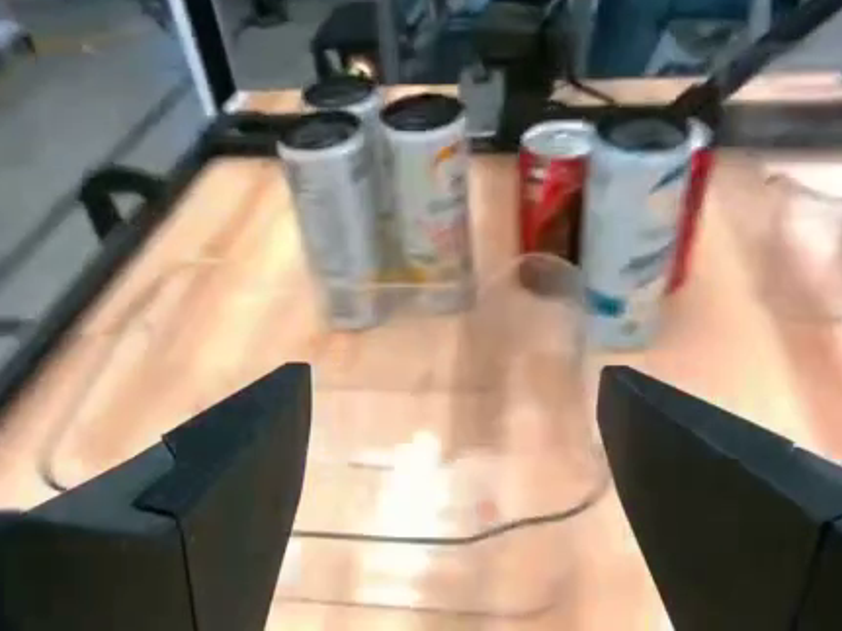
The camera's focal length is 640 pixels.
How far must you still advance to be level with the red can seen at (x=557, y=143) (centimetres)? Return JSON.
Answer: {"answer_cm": 34}
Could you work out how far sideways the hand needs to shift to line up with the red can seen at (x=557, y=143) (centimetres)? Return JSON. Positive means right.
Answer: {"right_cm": 10}
